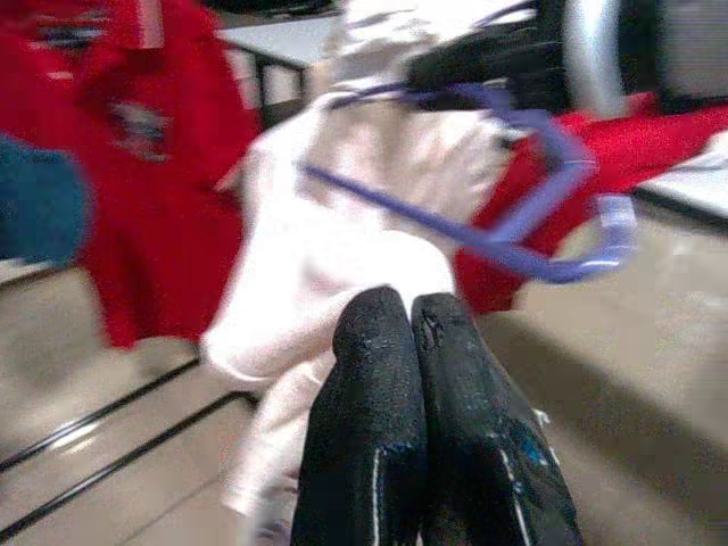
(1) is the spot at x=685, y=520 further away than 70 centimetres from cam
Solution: yes
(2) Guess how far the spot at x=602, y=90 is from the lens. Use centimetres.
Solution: 18.7 centimetres
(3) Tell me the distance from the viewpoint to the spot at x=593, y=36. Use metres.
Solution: 0.180 metres
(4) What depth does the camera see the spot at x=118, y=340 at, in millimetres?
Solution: 830 millimetres
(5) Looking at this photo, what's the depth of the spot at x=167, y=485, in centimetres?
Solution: 85.8 centimetres
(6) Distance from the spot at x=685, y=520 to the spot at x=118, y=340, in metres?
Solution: 1.104 metres
